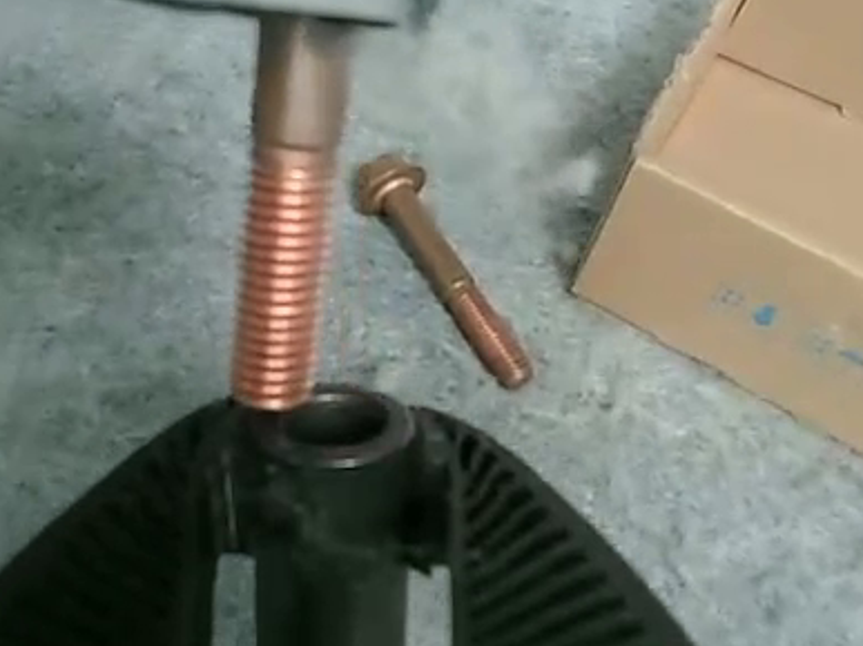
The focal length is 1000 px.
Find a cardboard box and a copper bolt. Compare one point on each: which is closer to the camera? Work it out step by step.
Cardboard box: at (850, 125), depth ≈ 35.9 cm
Copper bolt: at (391, 181), depth ≈ 27.8 cm
Depths: 27.8 < 35.9
Answer: copper bolt
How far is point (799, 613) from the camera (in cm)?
22.3
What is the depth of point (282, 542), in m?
0.110
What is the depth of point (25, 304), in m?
0.243
